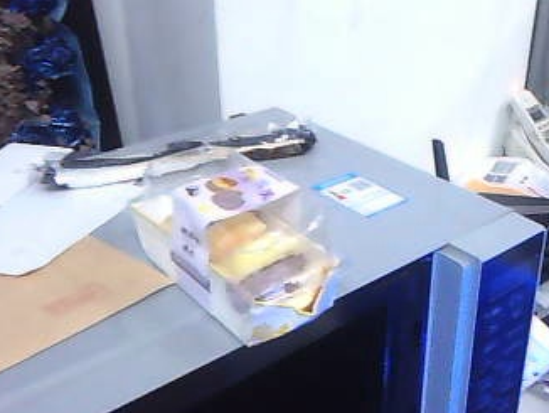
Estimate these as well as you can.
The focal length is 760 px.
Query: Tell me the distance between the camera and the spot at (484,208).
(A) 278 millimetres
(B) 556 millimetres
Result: (B) 556 millimetres
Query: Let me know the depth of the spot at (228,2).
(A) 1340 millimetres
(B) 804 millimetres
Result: (B) 804 millimetres
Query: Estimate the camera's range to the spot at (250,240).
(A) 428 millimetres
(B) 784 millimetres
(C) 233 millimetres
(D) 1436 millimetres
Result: (A) 428 millimetres
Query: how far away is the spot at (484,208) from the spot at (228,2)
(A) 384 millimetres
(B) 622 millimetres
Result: (A) 384 millimetres
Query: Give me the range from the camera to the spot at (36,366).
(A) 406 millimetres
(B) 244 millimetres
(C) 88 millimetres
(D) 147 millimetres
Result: (A) 406 millimetres
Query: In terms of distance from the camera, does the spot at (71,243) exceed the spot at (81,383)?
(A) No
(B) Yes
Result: (B) Yes
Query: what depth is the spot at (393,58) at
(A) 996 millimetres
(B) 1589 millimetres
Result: (A) 996 millimetres
